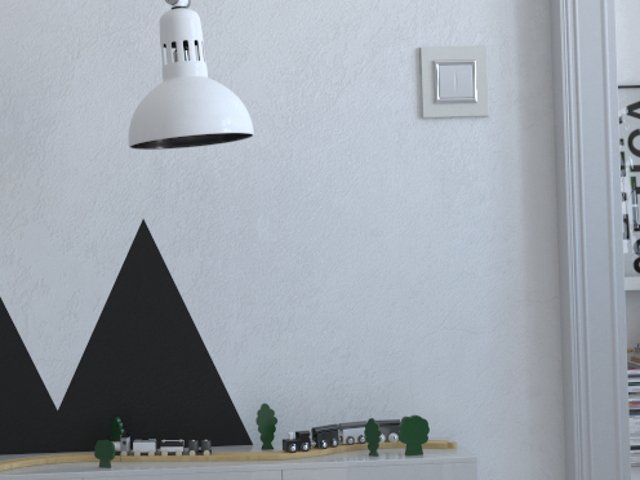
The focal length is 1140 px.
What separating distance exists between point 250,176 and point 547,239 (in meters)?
0.56

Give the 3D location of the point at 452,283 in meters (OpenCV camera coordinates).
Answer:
(0.24, 0.08, 2.12)

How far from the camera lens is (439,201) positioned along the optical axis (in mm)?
2113

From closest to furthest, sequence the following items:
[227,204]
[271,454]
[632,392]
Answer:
1. [271,454]
2. [227,204]
3. [632,392]

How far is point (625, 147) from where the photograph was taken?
16.8ft

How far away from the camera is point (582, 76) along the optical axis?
2103 millimetres

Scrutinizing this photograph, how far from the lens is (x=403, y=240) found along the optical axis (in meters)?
2.10

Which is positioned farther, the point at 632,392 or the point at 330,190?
the point at 632,392

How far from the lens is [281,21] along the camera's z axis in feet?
6.79

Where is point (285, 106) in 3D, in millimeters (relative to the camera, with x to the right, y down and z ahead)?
(-62, -242, 2071)

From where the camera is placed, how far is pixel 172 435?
205 centimetres

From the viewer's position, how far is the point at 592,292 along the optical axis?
211cm

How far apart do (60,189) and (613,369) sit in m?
1.04

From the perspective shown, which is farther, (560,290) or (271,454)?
(560,290)

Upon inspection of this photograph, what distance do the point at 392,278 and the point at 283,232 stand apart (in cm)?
22

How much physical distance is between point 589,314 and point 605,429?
207mm

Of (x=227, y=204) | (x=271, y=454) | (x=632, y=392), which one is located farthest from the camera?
(x=632, y=392)

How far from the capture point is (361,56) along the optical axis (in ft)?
6.86

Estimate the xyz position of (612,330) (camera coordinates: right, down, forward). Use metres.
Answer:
(0.52, 0.16, 2.11)

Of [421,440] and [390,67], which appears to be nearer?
[421,440]

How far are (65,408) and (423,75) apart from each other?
0.88 m

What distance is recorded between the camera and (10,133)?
2.00 metres

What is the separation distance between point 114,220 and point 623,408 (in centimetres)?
97
